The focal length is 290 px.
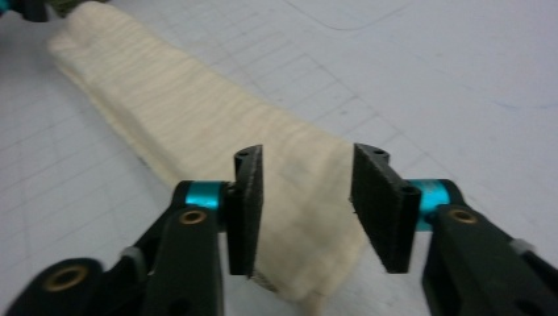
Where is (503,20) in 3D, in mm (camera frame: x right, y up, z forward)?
(170, 104, 215)

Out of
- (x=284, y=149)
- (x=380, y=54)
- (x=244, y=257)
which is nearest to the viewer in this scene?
(x=244, y=257)

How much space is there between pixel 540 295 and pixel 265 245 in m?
0.086

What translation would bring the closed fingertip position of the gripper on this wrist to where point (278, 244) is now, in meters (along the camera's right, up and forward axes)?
(-0.009, -0.029, 0.004)

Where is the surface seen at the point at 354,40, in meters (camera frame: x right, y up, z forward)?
(0.060, 0.092, 0.223)

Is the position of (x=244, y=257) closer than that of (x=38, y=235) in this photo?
Yes

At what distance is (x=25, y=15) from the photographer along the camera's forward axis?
0.675 ft

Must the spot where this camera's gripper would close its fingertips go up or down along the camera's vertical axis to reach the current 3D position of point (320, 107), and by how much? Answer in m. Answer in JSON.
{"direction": "up", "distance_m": 0.040}

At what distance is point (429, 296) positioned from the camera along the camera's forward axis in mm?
71

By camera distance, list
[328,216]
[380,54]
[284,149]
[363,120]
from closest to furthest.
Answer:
[328,216]
[284,149]
[363,120]
[380,54]

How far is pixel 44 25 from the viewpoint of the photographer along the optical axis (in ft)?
0.980

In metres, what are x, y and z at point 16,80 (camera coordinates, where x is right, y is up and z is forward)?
(-0.230, 0.067, 0.250)

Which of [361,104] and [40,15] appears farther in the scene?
[40,15]

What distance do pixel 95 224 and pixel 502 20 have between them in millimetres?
313

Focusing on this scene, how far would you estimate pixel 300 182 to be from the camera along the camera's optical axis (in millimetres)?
135

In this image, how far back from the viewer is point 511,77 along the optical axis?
0.602ft

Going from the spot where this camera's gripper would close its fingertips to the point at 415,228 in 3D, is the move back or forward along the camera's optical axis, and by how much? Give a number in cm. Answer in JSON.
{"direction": "back", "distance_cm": 3.9}

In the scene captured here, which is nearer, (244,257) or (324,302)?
(244,257)

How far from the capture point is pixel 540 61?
0.188m

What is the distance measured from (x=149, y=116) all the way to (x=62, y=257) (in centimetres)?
9.1

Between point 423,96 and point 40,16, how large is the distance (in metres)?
0.279

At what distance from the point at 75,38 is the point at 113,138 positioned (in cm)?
10.9

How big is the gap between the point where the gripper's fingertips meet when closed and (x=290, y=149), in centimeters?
4.0

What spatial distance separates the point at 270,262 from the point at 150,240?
7.2cm

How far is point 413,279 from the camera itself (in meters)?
0.126

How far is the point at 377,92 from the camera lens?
190mm

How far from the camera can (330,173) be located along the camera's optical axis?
0.137 m
